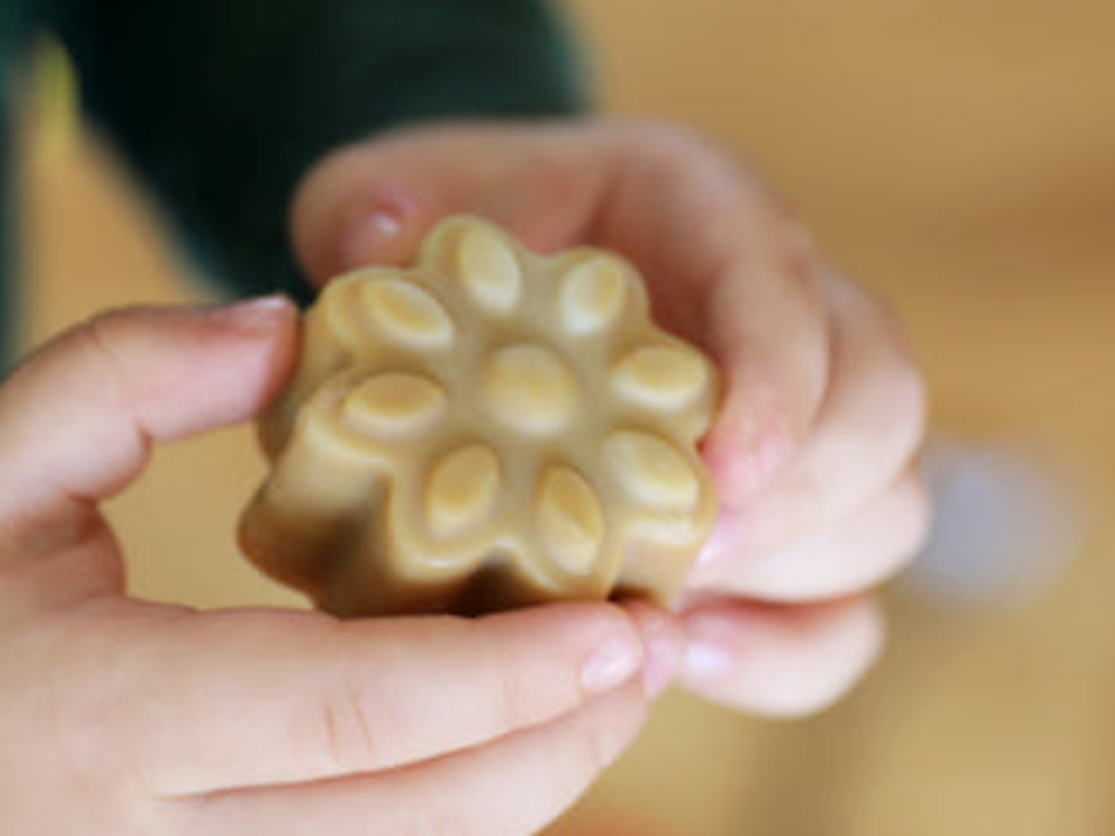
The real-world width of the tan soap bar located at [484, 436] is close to 4.9 centimetres.
